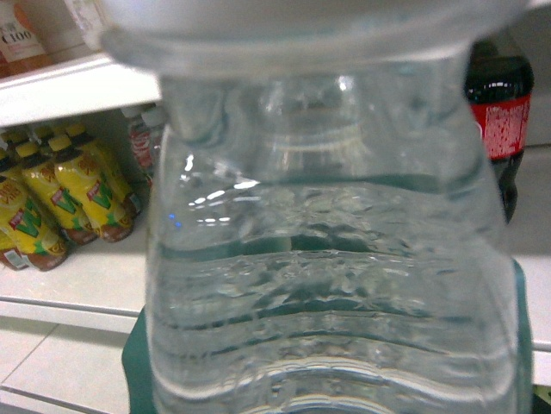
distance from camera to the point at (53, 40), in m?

The camera is 0.65 m from the point at (53, 40).

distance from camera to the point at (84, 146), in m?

The camera is 0.59 m from the point at (84, 146).

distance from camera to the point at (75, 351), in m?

The camera is 0.79 m from the point at (75, 351).

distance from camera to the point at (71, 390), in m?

The camera is 0.71 m from the point at (71, 390).

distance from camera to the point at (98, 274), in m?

The camera is 0.57 m from the point at (98, 274).

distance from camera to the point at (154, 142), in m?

The camera is 0.47 m from the point at (154, 142).

